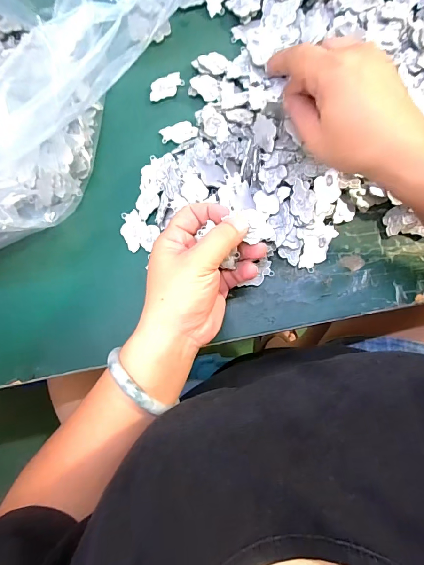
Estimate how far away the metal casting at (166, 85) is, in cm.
35.5
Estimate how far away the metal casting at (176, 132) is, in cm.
34.5
